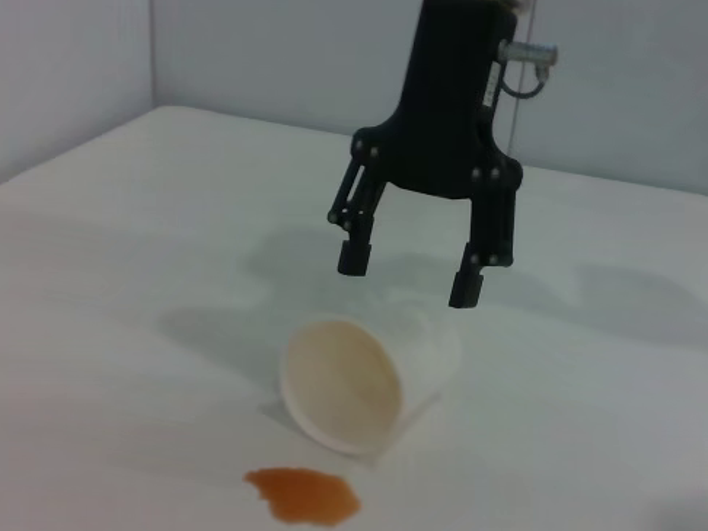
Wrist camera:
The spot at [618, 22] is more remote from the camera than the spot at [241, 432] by 14 inches.
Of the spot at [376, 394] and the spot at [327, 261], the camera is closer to the spot at [376, 394].
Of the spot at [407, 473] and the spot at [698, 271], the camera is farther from the spot at [698, 271].
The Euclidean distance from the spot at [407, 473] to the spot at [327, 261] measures 9 inches.
